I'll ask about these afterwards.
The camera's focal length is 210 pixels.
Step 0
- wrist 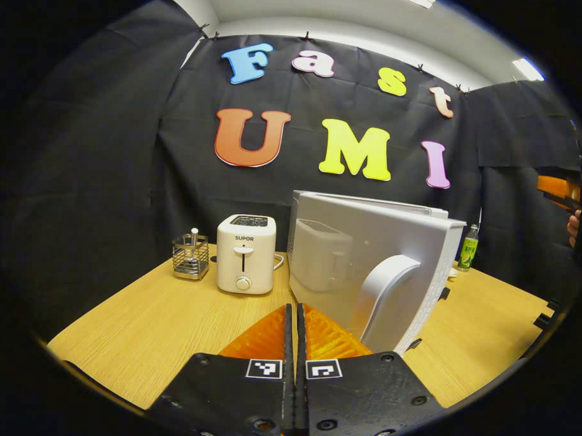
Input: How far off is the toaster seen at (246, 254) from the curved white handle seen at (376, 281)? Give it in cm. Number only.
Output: 29.1
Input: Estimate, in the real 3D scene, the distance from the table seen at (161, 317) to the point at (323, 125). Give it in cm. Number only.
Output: 92.6
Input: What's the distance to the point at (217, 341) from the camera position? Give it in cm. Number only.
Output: 22.7
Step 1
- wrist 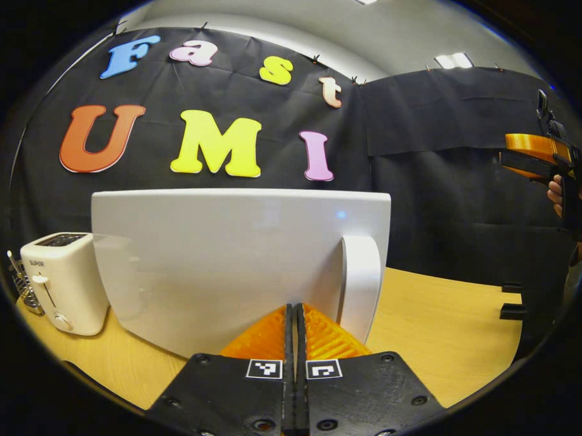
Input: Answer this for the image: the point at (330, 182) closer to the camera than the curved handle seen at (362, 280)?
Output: nope
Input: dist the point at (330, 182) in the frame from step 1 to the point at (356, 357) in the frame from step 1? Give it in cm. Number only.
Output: 97.8
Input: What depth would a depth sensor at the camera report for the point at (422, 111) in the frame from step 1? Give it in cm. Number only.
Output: 84.7
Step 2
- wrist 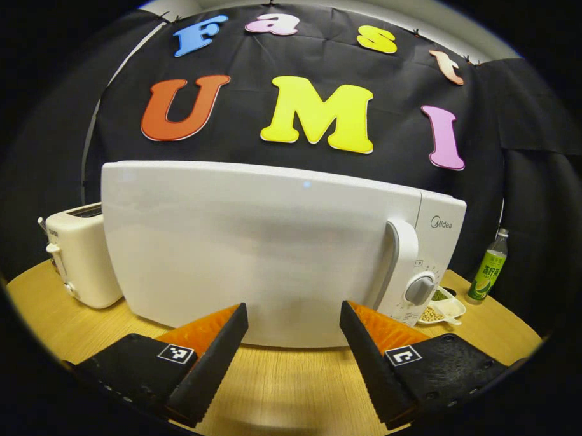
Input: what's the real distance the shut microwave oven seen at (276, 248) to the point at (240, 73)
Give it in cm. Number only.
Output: 68.6
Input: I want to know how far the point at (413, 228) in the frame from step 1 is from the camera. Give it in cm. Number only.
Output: 96.9
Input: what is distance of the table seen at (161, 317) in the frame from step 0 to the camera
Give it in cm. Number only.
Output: 24.8
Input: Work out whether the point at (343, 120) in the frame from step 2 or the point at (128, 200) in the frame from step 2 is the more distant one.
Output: point at (343, 120) in the frame from step 2
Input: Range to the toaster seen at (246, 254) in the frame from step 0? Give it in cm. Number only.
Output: 37.2
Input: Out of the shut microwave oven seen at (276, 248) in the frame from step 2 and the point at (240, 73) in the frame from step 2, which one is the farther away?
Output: point at (240, 73) in the frame from step 2
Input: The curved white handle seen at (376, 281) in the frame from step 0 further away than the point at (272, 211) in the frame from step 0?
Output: nope
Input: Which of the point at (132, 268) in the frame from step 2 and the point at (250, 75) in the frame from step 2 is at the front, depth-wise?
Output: point at (132, 268) in the frame from step 2
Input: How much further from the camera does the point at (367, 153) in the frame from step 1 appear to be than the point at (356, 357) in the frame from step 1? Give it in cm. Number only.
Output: 108.0
